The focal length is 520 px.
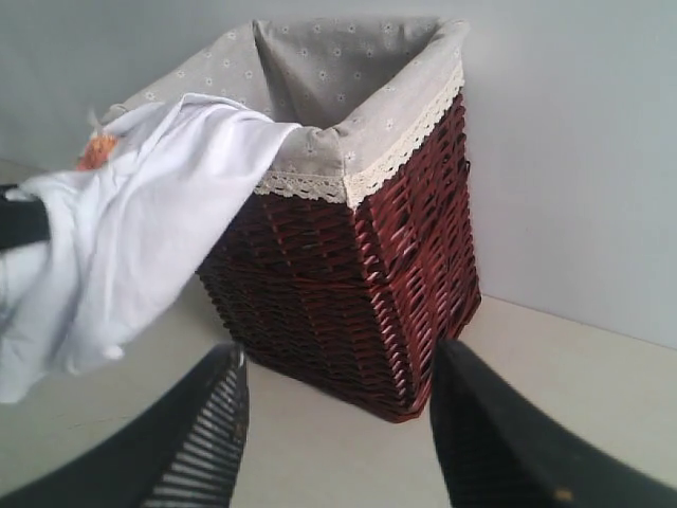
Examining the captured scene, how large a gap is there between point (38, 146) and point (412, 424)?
3.672 ft

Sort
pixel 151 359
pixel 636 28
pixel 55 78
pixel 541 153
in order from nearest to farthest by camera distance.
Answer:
pixel 636 28 → pixel 541 153 → pixel 151 359 → pixel 55 78

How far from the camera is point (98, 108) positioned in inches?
38.67

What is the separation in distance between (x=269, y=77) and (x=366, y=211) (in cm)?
32.5

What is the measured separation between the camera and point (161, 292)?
0.335 meters

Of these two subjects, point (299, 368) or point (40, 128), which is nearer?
point (299, 368)

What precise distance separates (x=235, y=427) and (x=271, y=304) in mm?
428

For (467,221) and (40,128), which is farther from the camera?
(40,128)

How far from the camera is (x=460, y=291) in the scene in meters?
0.628

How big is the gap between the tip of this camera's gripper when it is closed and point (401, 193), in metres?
0.338

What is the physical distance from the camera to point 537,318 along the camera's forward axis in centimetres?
65.9

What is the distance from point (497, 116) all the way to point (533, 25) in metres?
0.098

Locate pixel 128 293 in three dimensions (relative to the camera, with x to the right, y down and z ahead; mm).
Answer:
(-130, 38, 327)

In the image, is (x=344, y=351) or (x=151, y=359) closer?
(x=344, y=351)

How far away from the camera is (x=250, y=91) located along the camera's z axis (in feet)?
2.113

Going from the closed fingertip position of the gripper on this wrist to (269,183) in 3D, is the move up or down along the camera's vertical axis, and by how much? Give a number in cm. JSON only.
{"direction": "up", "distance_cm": 7.2}

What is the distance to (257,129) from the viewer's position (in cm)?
38.1

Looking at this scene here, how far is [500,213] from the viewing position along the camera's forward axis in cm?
61.1

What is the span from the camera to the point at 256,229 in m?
0.451

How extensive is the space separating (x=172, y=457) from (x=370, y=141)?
33.4cm

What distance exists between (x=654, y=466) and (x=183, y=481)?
0.554 metres

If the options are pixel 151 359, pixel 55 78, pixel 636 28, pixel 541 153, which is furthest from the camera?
pixel 55 78

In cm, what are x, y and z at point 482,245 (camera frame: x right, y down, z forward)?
(18.3, 1.6, 65.6)

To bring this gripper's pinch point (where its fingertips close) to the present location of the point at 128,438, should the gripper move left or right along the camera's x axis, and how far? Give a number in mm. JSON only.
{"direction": "left", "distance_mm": 32}

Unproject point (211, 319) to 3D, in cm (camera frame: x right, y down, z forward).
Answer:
(-18.9, 13.0, 78.2)

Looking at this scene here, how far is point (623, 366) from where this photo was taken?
0.580m

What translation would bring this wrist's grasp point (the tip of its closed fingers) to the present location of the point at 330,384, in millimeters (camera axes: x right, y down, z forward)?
(-9, 138, 469)
